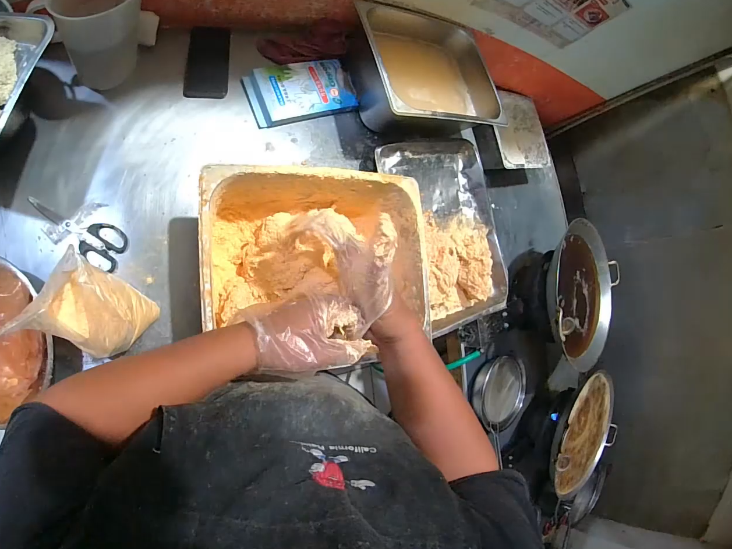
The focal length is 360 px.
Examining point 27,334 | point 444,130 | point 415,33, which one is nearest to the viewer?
point 27,334

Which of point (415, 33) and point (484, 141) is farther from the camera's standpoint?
point (484, 141)

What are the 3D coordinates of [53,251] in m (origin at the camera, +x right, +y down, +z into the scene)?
(-0.463, -0.031, 0.382)

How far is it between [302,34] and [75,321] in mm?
655

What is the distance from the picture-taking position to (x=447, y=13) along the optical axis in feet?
2.085

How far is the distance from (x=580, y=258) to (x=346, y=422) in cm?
103.1

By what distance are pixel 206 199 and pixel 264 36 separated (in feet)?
1.383

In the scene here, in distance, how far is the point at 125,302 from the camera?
381mm

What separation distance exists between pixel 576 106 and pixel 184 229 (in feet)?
4.912

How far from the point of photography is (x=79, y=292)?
33.7cm

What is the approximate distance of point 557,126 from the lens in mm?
1293

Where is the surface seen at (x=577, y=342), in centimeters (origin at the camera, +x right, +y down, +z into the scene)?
(71.6, 22.7, 102.3)

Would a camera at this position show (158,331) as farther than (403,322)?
Yes

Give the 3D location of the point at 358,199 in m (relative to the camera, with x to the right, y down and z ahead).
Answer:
(-0.010, -0.119, 0.563)

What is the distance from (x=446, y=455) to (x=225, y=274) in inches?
15.74

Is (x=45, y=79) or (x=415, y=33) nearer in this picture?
(x=45, y=79)

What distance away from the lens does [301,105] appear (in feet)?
1.924

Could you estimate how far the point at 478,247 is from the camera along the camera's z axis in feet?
2.435

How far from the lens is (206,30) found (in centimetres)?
50.4

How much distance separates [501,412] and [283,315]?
95.2cm

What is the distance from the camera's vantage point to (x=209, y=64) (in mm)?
517

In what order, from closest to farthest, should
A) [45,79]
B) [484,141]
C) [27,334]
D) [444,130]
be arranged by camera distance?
[27,334]
[45,79]
[444,130]
[484,141]

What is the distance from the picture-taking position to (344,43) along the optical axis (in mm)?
634
